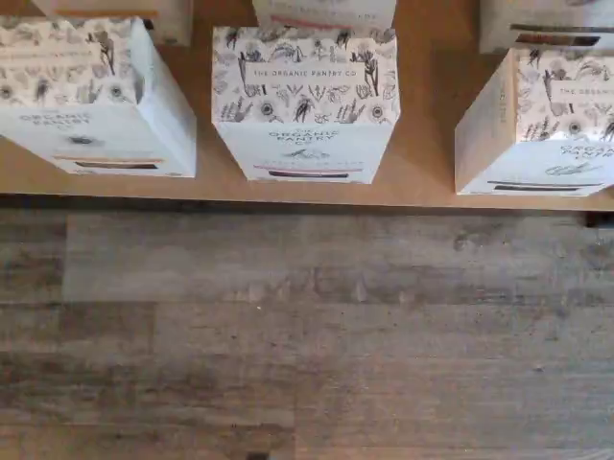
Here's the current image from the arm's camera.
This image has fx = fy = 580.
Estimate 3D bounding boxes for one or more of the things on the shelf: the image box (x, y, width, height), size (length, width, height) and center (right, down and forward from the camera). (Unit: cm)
white patterned box: [212, 28, 189, 155]; [11.8, 6.6, 18.8]; [0.2, -8.4, 46.4] cm

